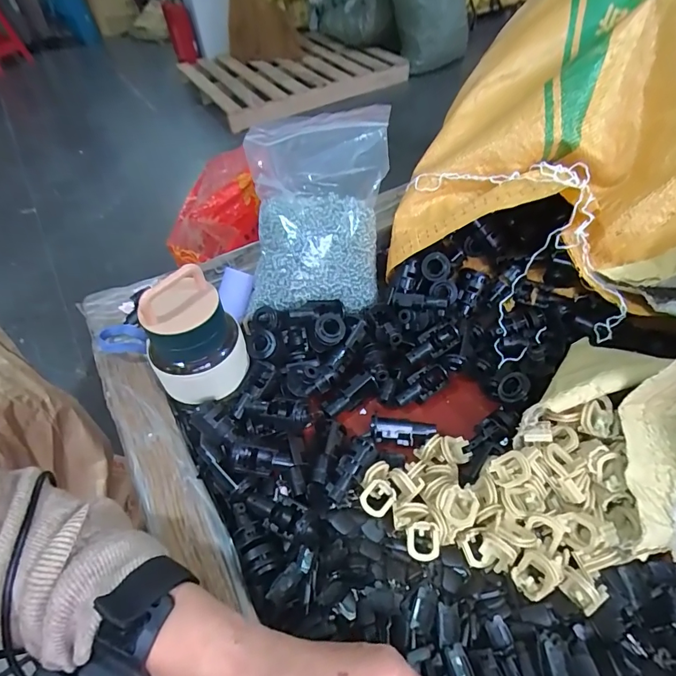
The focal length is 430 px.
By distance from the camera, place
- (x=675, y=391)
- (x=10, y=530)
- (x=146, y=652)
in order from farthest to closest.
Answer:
1. (x=675, y=391)
2. (x=10, y=530)
3. (x=146, y=652)

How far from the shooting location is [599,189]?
0.401 metres

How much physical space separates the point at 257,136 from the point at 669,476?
40.5 centimetres

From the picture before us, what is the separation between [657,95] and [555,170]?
0.095 metres

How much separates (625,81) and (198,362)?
43.3 cm

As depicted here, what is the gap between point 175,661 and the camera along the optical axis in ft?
0.663

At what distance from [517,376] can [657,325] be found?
139 mm

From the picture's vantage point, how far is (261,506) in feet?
1.007

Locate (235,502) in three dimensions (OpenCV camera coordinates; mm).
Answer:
(-75, 122, 314)

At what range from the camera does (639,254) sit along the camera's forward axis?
1.198 ft

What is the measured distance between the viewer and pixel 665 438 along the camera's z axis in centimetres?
29.7

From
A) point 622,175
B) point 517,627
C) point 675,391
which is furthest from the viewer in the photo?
point 622,175

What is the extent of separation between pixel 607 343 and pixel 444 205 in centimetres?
19.3

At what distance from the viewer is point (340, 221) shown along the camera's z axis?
1.324 feet

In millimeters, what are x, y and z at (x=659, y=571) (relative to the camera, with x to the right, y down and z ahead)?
(212, 154, 280)

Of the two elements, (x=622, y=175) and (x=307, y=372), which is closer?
(x=307, y=372)

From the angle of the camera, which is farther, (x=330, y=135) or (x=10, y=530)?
(x=330, y=135)

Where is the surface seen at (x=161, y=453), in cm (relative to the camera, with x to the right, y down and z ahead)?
(-14.4, 9.4, 34.8)

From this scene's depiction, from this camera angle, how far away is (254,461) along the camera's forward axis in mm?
333

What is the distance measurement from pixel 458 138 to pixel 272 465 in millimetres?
366

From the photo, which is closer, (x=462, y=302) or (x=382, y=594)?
(x=382, y=594)

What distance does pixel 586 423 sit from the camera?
30.3cm

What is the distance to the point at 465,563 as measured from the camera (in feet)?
0.959
